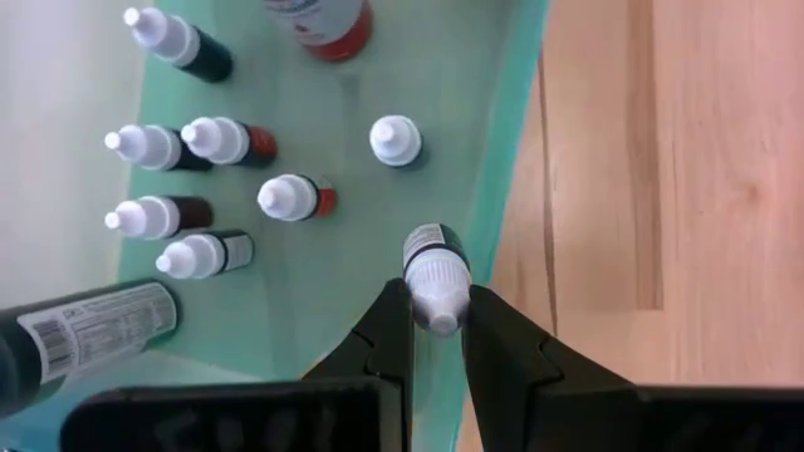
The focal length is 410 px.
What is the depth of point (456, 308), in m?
0.096
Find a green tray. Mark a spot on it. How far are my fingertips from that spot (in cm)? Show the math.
Where the fingertips would meet: at (443, 301), depth ≈ 11.0 cm
Green tray: at (442, 68), depth ≈ 17.5 cm
Forward = object depth - fingertip depth = 17.5 - 11.0 = 6.5 cm
Right of the fingertips ≈ 0.6 cm
Down from the fingertips ≈ -8.9 cm
Straight-line distance = sqrt(forward^2 + right^2 + down^2) = sqrt(6.5^2 + 0.6^2 + (-8.9)^2) = 11.0 cm
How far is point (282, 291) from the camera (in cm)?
19.2
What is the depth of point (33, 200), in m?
0.208
